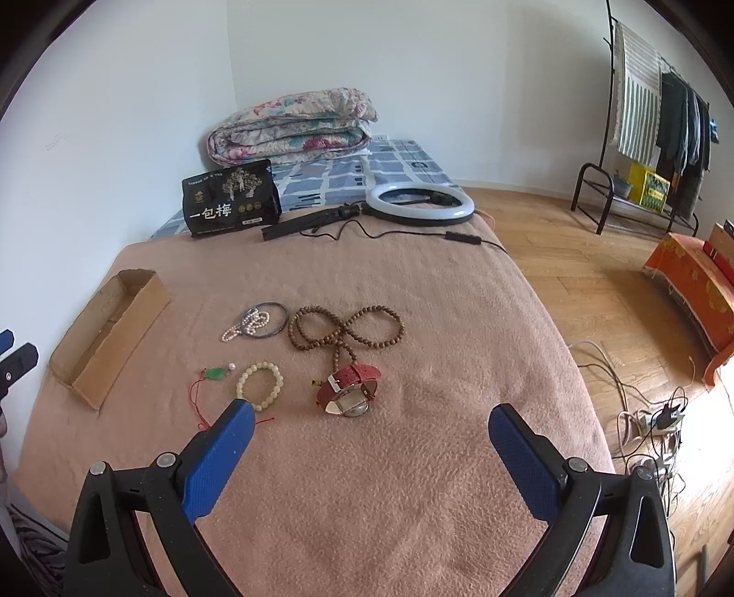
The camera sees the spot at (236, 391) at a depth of 11.5 inches.
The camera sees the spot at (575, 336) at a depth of 28.6 inches.
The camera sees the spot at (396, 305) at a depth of 15.0 inches.
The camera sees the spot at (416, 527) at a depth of 7.5 inches.
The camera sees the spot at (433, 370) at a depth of 12.0 inches.
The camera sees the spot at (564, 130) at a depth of 48.3 inches.
